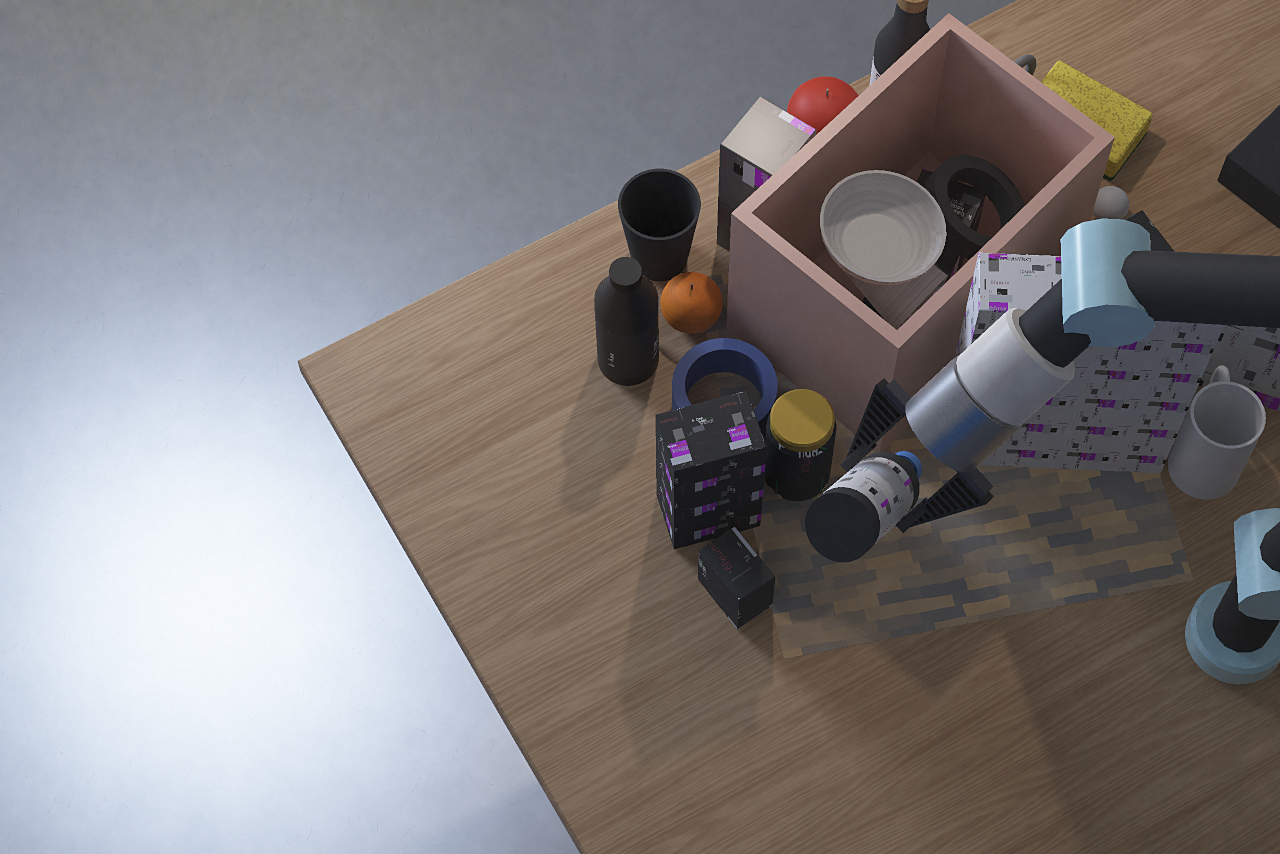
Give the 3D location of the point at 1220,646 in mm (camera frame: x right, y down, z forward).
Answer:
(527, 199, 2239)

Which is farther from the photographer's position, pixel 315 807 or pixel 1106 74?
pixel 315 807

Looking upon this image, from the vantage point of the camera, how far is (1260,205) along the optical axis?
8.079ft

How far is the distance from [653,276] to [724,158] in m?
0.174

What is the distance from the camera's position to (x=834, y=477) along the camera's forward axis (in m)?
2.354

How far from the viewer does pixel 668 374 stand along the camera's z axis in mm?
2404

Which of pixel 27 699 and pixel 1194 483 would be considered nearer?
pixel 1194 483

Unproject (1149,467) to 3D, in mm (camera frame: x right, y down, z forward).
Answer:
(483, 38, 2341)

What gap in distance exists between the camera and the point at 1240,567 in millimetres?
2108

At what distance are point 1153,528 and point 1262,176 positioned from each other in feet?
1.252

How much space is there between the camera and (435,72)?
3.688 metres

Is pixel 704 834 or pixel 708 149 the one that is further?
pixel 708 149

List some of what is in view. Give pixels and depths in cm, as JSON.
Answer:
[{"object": "box", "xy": [736, 577], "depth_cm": 223.4}]

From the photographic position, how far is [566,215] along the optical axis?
357.8 centimetres

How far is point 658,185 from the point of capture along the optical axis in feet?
7.886

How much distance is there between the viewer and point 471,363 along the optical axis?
2412 mm

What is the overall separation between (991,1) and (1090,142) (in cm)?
153.1

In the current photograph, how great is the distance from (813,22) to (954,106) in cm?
134.9
